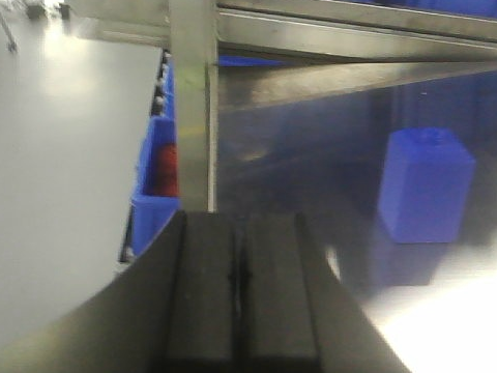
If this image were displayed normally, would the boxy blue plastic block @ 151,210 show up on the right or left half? left
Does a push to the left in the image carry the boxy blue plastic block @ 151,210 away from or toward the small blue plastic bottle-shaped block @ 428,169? away from
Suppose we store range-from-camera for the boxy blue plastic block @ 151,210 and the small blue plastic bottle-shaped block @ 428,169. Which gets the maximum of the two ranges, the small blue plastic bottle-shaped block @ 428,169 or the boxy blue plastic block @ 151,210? the boxy blue plastic block
